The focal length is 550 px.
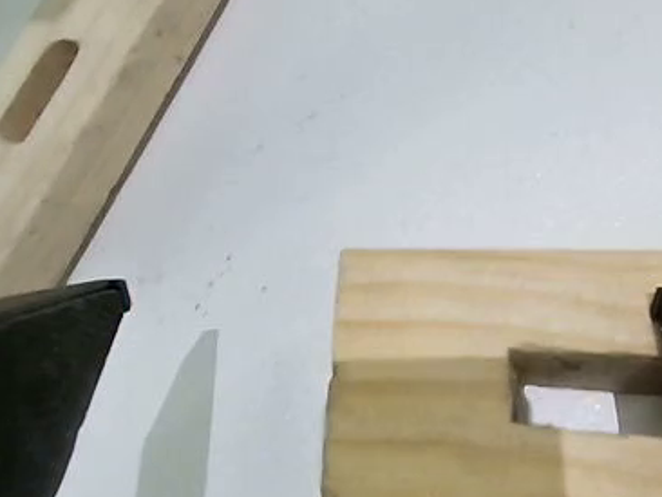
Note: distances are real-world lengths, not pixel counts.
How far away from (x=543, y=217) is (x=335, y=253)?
4.9cm

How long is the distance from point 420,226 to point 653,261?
0.166 ft

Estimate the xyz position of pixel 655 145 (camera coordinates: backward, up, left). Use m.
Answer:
(-0.118, 0.024, -0.074)

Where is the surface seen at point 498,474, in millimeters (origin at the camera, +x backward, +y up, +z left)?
(-91, -39, -29)

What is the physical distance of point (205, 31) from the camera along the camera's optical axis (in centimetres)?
16.6

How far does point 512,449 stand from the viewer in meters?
0.092

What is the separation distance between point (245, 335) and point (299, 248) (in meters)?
0.024

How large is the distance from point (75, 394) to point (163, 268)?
0.058 metres

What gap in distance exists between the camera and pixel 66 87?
0.477ft

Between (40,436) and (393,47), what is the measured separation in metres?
0.118

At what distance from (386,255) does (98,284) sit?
55 mm

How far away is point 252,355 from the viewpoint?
129 mm

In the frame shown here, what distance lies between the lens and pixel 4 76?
0.152 meters

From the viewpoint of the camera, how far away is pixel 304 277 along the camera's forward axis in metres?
0.132

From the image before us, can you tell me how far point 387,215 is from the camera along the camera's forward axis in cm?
13.1

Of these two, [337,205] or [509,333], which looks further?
[337,205]

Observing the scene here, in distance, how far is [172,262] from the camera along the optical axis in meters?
0.144

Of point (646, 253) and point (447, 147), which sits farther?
point (447, 147)

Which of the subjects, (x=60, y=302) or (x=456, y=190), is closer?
(x=60, y=302)

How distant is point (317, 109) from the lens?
0.482ft

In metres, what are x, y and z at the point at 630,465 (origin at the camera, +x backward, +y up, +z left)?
(-0.086, -0.036, -0.050)
